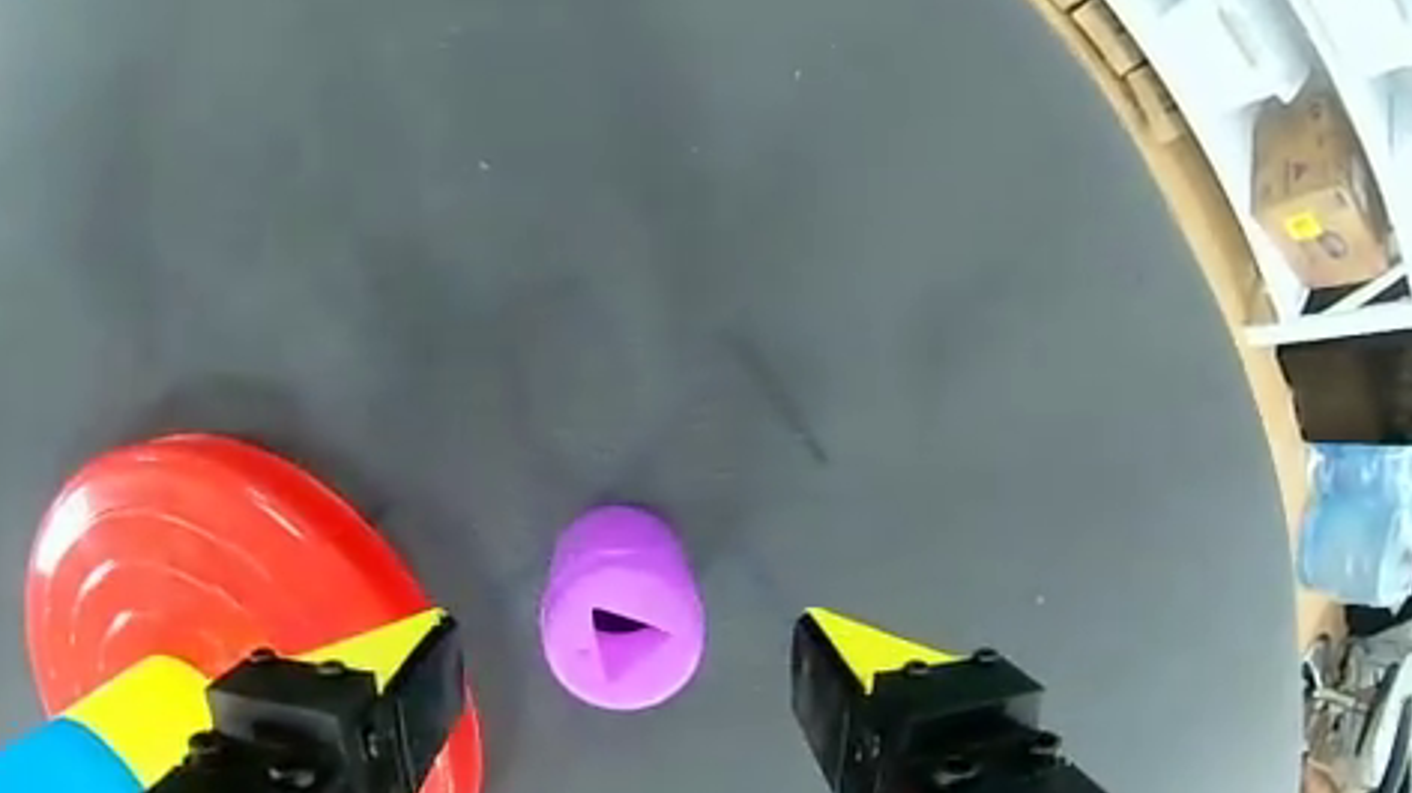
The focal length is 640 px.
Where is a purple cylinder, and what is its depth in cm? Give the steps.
Location: (623, 626)
Endpoints: (542, 607), (701, 607)
Apparent size = 701 − 542 = 159 px
Real size ≈ 3.2 cm
Distance = focal length × real size / apparent size = 640 × 3.2 / 159 = 12.9 cm
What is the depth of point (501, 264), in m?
0.170
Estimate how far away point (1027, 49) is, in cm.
18.5
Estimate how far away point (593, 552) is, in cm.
13.1
